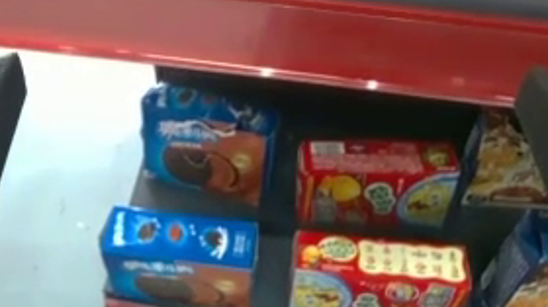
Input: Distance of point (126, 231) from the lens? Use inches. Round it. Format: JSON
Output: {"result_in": 23}
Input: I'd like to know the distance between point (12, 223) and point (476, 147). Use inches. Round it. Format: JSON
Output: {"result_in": 40}
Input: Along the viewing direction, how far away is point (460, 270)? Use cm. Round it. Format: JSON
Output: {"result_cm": 58}
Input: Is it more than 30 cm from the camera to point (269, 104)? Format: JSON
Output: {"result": true}
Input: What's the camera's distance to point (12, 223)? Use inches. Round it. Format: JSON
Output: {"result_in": 52}
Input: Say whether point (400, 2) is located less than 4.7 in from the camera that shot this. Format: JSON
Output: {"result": false}
